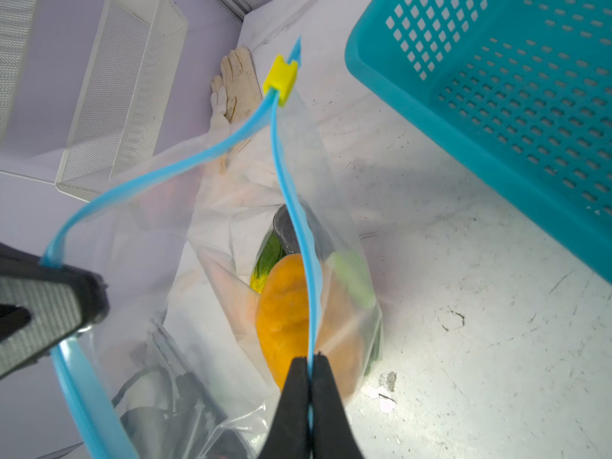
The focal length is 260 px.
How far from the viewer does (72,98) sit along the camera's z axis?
1.435ft

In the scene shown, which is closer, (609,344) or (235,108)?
(609,344)

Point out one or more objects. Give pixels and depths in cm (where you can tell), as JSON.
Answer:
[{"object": "pale glove", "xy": [236, 75], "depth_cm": 54.9}, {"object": "yellow slider", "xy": [281, 79]}, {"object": "light-blue zipper", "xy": [286, 179]}]

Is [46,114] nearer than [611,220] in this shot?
No

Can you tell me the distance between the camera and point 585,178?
19.6 cm

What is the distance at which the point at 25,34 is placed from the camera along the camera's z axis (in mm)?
314

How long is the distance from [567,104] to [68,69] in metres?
0.670

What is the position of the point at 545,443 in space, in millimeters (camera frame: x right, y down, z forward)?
(176, 147, 192)

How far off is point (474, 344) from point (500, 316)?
32 mm

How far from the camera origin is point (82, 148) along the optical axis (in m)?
0.455

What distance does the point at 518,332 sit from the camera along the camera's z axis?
210 millimetres

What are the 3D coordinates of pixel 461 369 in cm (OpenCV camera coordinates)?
(13.8, 11.5, 23.0)

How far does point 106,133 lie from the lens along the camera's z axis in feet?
1.547

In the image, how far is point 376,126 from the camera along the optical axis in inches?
12.67

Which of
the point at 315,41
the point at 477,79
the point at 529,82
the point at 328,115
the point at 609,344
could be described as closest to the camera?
the point at 609,344

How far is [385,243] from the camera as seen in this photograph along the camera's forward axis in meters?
0.292

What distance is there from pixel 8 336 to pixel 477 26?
38.6cm

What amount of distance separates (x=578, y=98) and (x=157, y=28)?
51.5 cm
